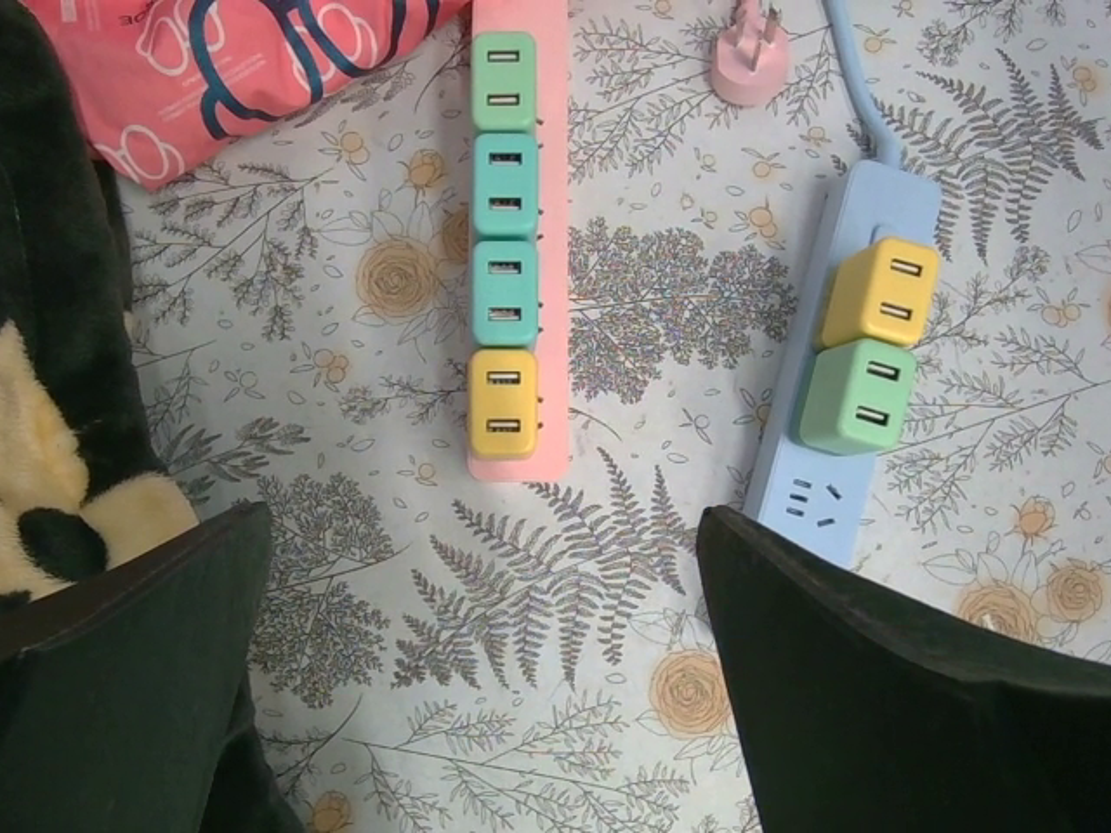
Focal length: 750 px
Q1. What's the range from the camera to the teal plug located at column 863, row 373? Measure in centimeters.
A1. 28.1

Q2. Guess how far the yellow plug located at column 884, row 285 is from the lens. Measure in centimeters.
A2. 28.5

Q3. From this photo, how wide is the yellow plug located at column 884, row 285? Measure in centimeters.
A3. 3.7

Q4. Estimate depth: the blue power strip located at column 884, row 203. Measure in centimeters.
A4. 33.5

